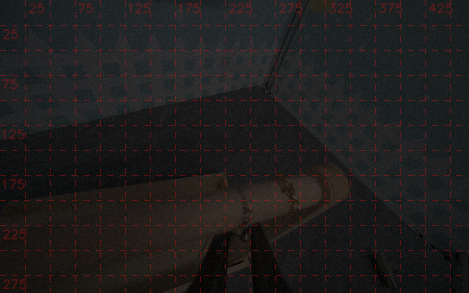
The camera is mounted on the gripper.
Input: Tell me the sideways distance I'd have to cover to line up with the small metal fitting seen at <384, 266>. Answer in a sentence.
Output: To be in line with the small metal fitting seen at <384, 266>, the fingertips should slide 287 mm right.
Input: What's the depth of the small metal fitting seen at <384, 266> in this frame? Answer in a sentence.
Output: The small metal fitting seen at <384, 266> lies at roughly 317 mm from the camera.
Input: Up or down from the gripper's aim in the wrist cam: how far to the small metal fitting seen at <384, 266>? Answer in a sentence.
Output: Viewed through the wrist-mounted camera, the small metal fitting seen at <384, 266> is displaced vertically from the gripper's boresight by 258 mm down.
